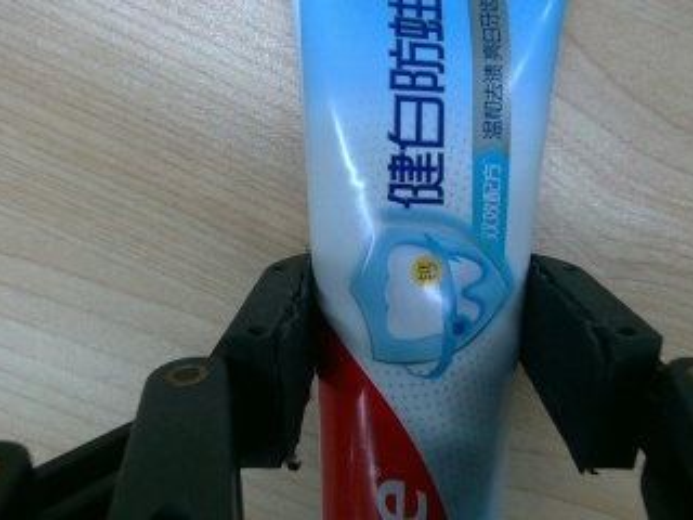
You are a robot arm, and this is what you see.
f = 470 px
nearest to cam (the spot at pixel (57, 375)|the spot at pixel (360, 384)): The spot at pixel (360, 384).
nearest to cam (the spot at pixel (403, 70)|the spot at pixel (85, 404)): The spot at pixel (403, 70).
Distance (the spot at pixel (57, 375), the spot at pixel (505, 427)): 10.8 centimeters.
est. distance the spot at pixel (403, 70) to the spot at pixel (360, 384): 5.6 centimeters.
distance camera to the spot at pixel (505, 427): 8.1 centimeters.
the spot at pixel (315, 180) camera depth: 7.9 centimeters.
